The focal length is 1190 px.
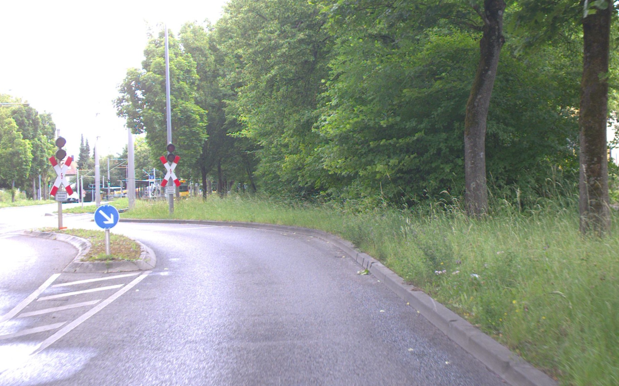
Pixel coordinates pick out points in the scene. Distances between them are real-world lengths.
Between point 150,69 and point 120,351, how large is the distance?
4492cm

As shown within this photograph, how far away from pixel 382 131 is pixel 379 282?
9548 mm

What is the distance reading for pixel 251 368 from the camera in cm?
930

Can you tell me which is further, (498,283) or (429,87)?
(429,87)

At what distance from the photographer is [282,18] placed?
32424 millimetres

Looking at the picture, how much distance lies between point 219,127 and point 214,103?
133 cm

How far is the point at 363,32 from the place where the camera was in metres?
30.0

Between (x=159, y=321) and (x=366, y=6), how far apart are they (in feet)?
47.5

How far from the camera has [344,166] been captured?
26.6 m

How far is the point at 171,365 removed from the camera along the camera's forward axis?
31.1 feet

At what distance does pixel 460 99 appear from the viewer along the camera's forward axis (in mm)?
24365

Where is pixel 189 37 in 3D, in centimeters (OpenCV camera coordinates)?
(-659, -848, 6523)

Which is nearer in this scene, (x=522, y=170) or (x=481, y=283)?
(x=481, y=283)

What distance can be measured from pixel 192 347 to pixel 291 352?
943 mm

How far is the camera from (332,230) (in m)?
27.2

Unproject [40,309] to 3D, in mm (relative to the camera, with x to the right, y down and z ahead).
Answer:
(-3056, 1323, 13528)

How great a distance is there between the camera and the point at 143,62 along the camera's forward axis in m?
59.3

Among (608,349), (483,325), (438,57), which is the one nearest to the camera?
(608,349)

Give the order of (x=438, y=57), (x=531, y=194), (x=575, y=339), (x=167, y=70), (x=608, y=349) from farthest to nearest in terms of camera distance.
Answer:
(x=167, y=70)
(x=438, y=57)
(x=531, y=194)
(x=575, y=339)
(x=608, y=349)

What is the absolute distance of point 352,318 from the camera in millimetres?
12235

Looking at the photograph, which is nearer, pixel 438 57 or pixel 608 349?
pixel 608 349

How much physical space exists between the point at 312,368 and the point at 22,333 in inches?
142

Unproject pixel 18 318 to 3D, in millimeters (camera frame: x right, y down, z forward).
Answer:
(-3131, 1340, 12801)
